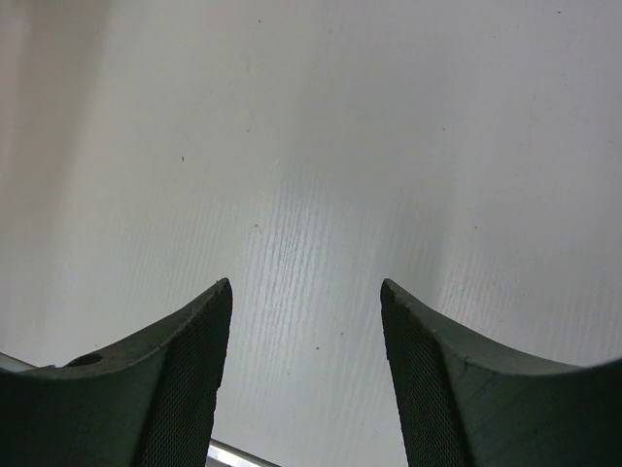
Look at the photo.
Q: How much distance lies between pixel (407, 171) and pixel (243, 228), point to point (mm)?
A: approx 125 mm
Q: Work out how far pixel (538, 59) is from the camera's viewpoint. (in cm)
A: That's 23.2 cm.
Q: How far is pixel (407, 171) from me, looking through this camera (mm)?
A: It's roughly 253 mm from the lens.
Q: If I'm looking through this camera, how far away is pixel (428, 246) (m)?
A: Approximately 0.248 m.
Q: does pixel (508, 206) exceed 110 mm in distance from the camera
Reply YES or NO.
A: YES
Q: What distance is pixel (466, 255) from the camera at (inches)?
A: I'd say 9.5 in.
